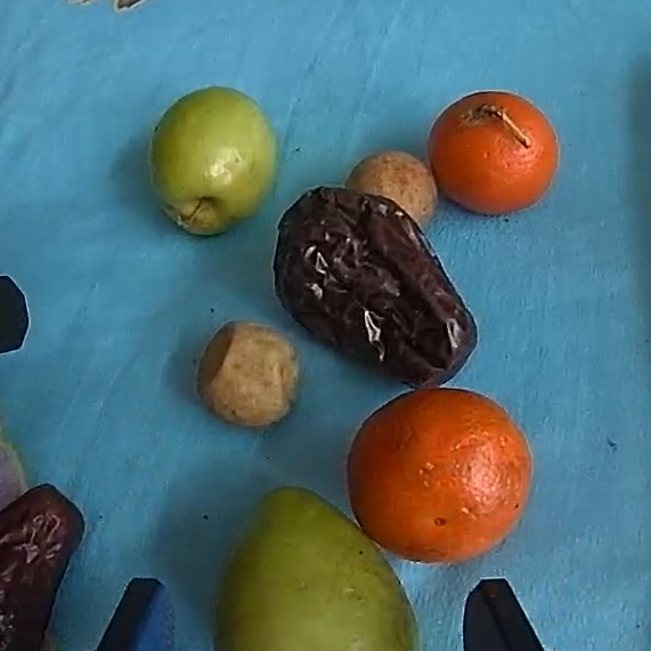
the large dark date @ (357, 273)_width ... 3 centimeters
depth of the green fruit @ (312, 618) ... 11 centimeters
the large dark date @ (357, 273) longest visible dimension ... 5 centimeters
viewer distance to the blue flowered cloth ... 16 centimeters
